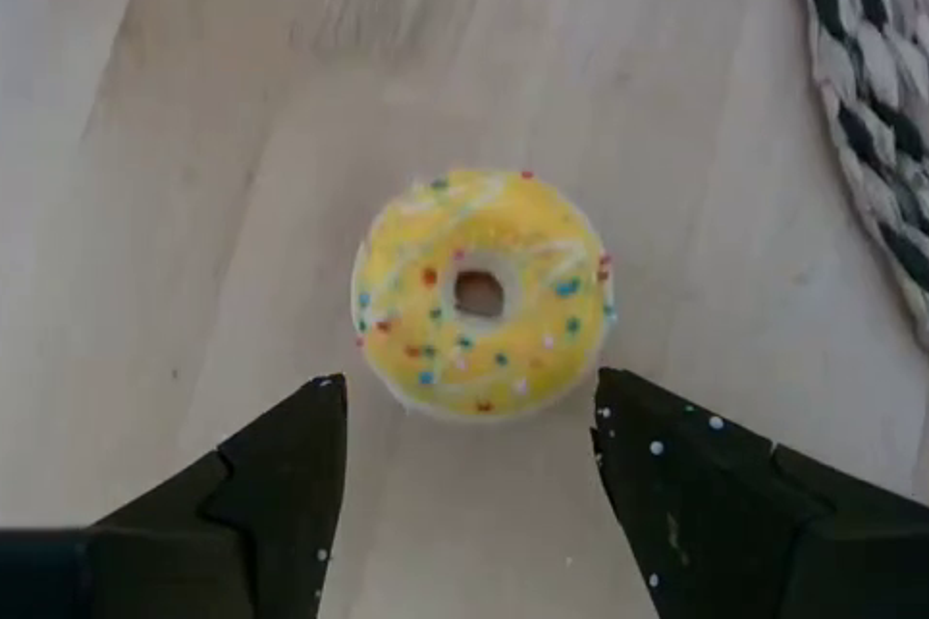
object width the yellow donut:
46mm
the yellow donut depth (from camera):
106mm
